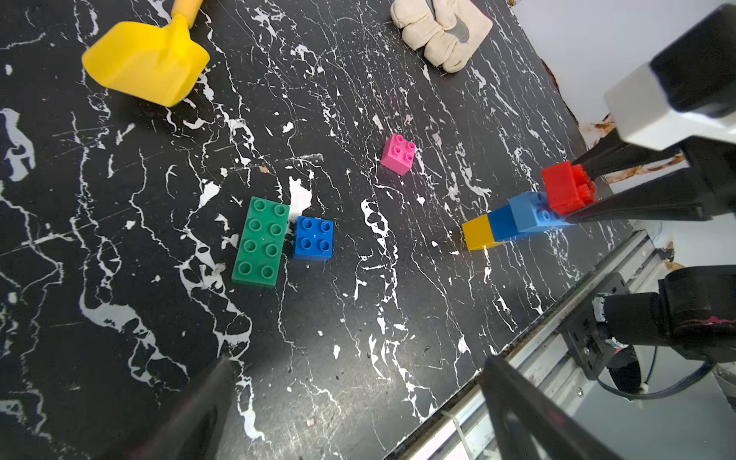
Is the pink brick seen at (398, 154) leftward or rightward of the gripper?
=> right
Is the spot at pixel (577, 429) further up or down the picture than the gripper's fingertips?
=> down
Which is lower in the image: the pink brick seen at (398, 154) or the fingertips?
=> the fingertips
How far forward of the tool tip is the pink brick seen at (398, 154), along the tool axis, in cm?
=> 22.2
